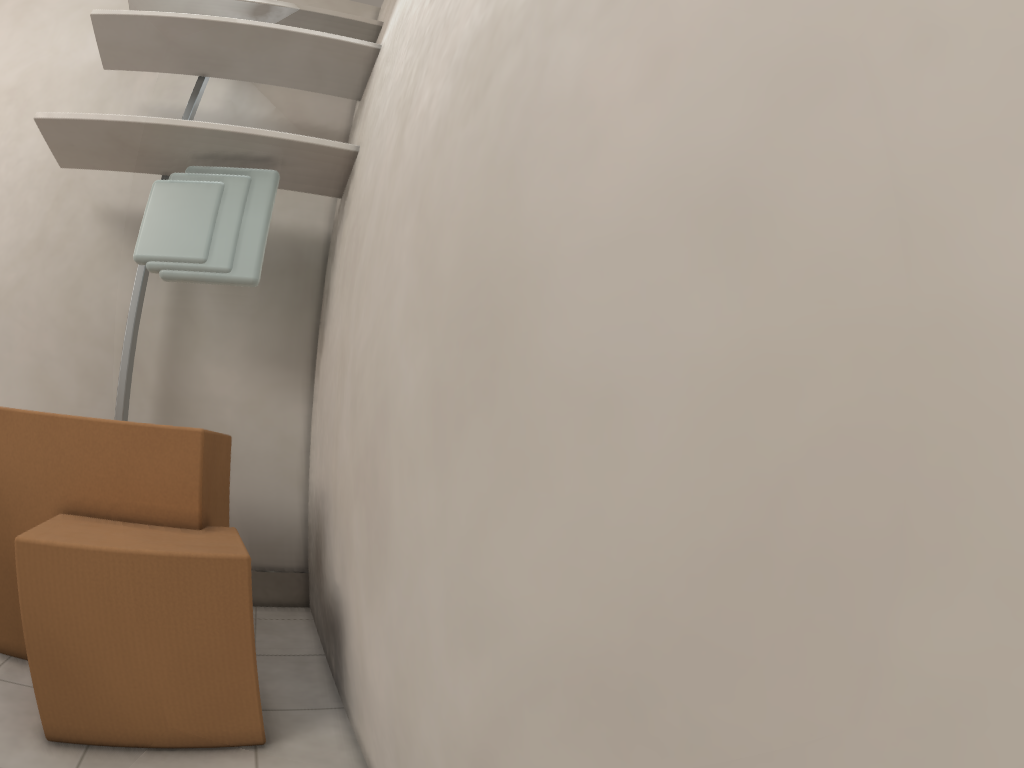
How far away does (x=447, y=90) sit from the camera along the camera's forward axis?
0.508 metres

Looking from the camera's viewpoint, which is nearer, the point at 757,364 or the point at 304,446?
the point at 757,364

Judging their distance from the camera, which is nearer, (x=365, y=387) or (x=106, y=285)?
(x=365, y=387)

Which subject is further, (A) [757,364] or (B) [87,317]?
(B) [87,317]

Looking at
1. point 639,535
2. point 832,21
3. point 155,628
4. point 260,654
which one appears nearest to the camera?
point 832,21

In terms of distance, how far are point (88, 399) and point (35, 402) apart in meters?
0.214

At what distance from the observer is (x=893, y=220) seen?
0.338ft

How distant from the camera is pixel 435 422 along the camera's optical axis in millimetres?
414

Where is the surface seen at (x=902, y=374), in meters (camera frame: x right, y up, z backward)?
(0.098, 0.002, -0.101)

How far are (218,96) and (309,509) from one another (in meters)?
1.595

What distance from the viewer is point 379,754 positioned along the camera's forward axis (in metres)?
0.558

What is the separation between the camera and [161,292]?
138.9 cm

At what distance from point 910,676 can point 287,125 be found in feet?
6.959

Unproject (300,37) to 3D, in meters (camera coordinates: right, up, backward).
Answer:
(-0.671, 1.099, -1.251)

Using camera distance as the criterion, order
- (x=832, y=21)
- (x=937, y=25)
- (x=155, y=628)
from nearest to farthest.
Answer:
(x=937, y=25), (x=832, y=21), (x=155, y=628)

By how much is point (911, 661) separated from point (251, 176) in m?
1.572

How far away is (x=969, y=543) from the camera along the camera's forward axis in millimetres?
79

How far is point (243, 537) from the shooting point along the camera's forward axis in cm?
142.8

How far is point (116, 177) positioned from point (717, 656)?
81.45 inches

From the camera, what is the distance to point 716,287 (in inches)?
6.39

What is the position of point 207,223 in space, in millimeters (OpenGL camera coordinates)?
(-829, 437, -1164)

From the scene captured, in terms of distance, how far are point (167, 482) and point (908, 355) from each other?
1.069 metres

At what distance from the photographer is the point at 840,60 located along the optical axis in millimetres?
112
